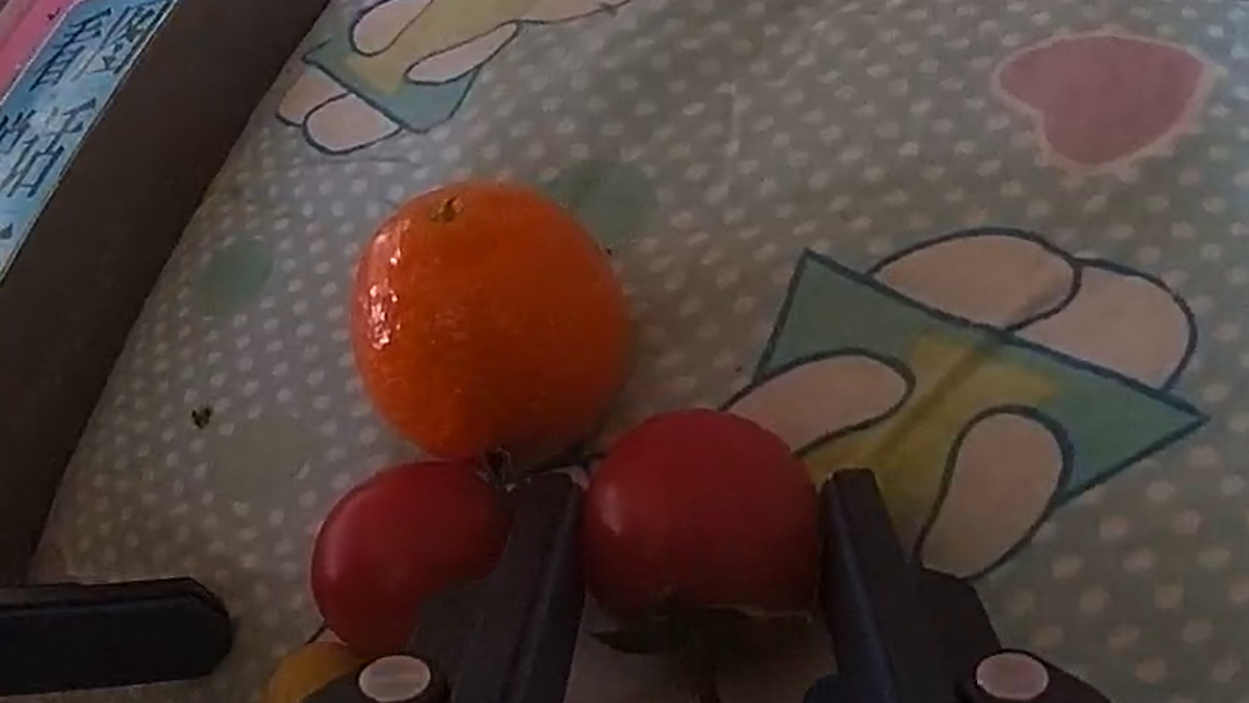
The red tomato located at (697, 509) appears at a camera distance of 10 centimeters.
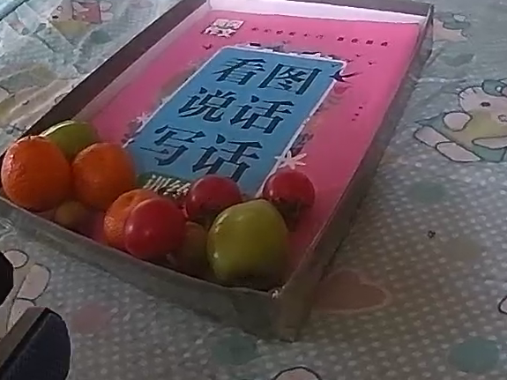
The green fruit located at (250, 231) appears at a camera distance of 25 centimeters.
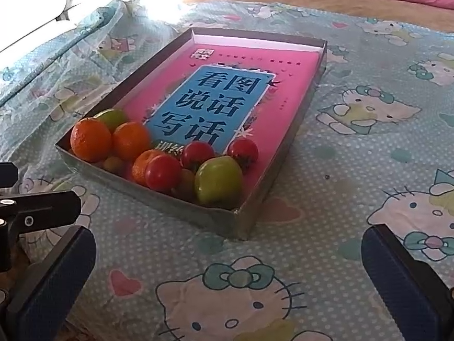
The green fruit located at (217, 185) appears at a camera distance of 24 centimeters.
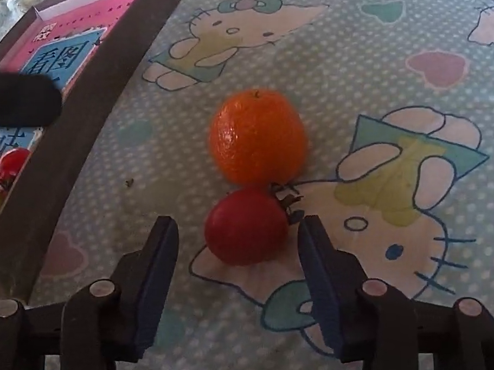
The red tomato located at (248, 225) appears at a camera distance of 12 centimeters.
